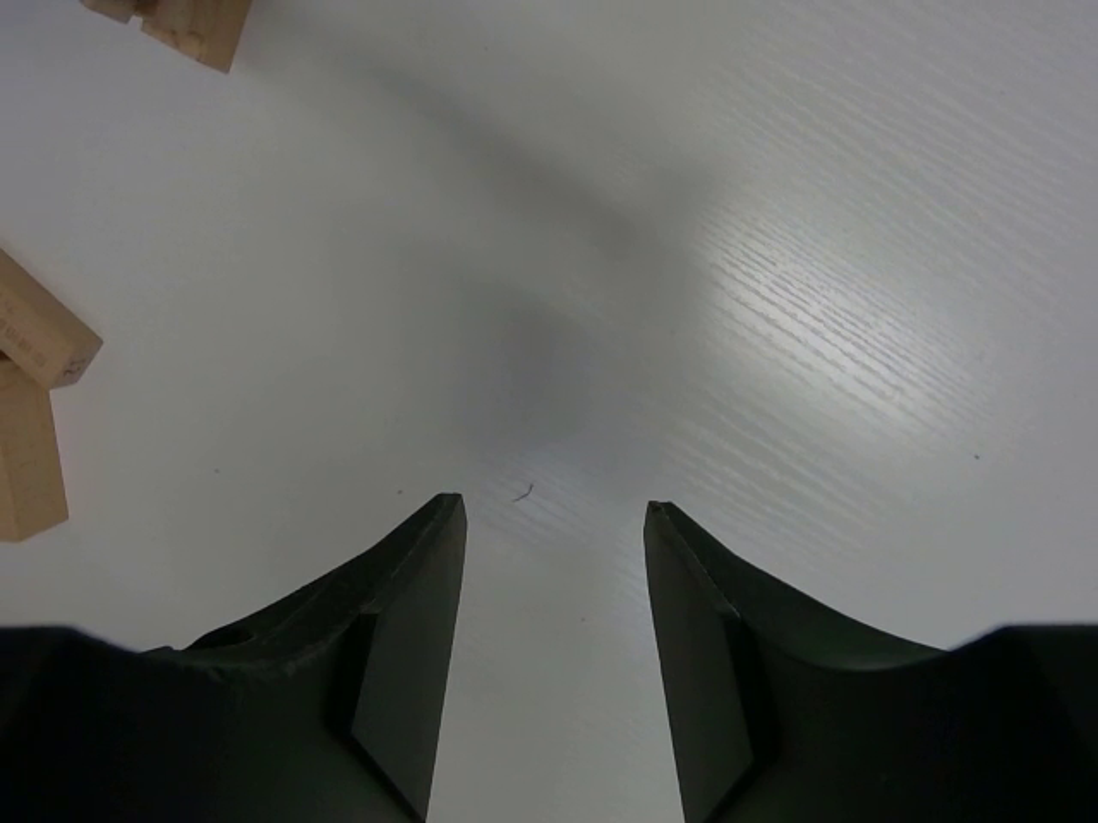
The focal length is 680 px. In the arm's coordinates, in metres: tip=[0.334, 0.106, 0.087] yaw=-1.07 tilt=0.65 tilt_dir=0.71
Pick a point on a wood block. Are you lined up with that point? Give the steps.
Wood block: at (31, 484)
Going straight down, the gripper lands at: (594, 416)
Offset right in the picture ≈ -0.233 m
Offset up in the picture ≈ -0.033 m
Picture right, in the arm's axes = (cos(yaw), sin(yaw)) = (cos(-1.07), sin(-1.07)) = (0.480, -0.877)
Picture up, in the arm's axes = (-sin(yaw), cos(yaw)) = (0.877, 0.480)
Move = offset right × picture right + offset up × picture up = -0.233 × (0.480, -0.877) + (-0.033) × (0.877, 0.480) = (-0.141, 0.189) m
Goal = tip + move = (0.334, 0.106) + (-0.141, 0.189) = (0.193, 0.295) m
Length of the move = √((-0.141)² + 0.189²) = 0.236 m
Lined up (within 0.02 m)? 0.236 ≥ 0.02, so no
